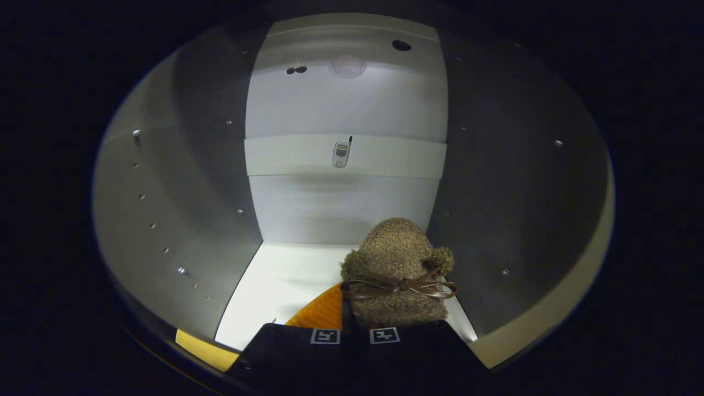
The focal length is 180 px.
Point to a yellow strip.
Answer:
(203, 346)

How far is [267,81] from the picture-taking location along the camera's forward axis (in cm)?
20.2

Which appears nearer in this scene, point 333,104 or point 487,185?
point 487,185

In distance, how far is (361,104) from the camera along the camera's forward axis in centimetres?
24.0

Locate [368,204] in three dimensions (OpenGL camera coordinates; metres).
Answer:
(0.021, 0.001, -0.320)

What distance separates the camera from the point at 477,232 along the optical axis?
0.200m

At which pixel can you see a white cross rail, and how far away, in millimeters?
(286, 157), 270 millimeters

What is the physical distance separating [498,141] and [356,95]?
21.6 centimetres

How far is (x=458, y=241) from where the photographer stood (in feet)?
0.799

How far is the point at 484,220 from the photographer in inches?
7.34

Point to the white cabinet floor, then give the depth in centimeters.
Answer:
[280, 286], 23.1 centimeters

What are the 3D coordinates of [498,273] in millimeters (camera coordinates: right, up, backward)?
(164, -91, -145)

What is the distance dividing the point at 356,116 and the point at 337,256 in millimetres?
278

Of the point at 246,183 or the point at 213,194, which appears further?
the point at 246,183

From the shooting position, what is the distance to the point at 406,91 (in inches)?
9.05

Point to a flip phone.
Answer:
[341, 154]

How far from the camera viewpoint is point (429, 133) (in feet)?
0.873

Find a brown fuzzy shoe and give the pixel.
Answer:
[396, 258]

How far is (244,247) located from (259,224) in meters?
0.079

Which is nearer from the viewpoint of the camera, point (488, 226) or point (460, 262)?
point (488, 226)

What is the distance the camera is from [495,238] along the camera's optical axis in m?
0.163

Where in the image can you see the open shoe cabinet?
(187, 192)

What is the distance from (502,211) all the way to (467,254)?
95 mm
